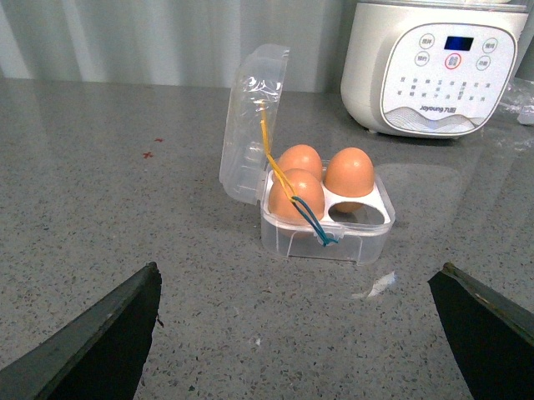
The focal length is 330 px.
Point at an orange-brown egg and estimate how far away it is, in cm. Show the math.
Pixel: (301, 156)
Edges: (282, 154), (321, 165)
Span in pixels = √((321 − 282)² + (165 − 154)²) = 41 px
Real span ≈ 3.3 cm
Distance from the camera = focal length × real span / span in pixels = 330 × 3.3 / 41 = 26.6 cm
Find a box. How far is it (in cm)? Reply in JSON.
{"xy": [360, 232], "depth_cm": 22.6}
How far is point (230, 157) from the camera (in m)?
0.230
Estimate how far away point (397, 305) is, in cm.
21.8
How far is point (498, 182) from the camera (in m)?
0.382
